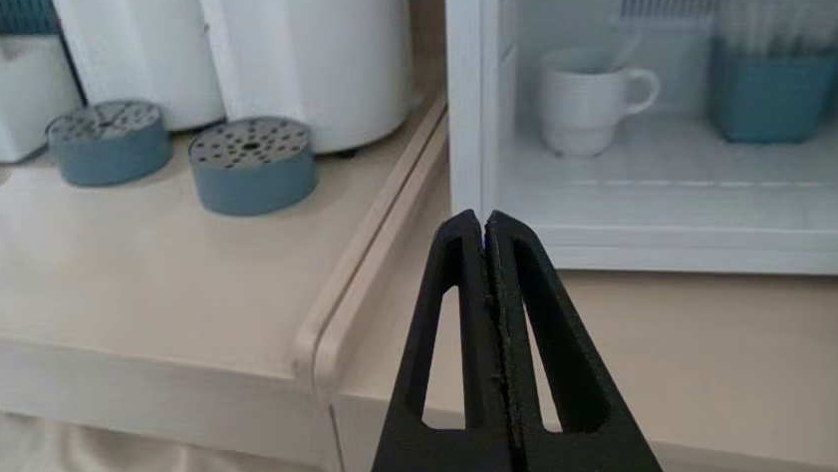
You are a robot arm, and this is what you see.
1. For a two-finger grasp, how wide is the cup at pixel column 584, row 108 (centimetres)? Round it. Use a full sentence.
The span of the cup at pixel column 584, row 108 from edge to edge is 9 centimetres.
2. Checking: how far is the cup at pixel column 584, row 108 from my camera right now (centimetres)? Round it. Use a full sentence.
The depth of the cup at pixel column 584, row 108 is 52 centimetres.
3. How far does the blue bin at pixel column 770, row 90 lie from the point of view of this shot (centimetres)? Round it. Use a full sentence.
The distance between the camera and the blue bin at pixel column 770, row 90 comes out to 52 centimetres.
